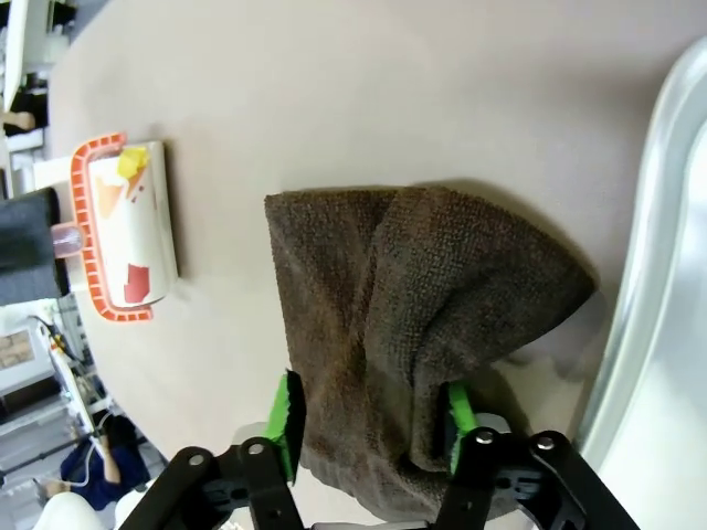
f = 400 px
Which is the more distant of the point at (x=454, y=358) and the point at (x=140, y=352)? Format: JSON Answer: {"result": "point at (x=140, y=352)"}
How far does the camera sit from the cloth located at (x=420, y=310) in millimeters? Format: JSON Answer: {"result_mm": 123}
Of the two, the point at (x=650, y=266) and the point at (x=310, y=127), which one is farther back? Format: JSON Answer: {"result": "point at (x=310, y=127)"}
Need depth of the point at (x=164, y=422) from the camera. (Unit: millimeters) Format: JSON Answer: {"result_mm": 452}
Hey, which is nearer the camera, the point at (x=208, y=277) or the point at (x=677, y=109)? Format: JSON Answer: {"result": "point at (x=677, y=109)"}
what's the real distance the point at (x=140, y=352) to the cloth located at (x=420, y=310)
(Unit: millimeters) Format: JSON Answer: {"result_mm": 413}
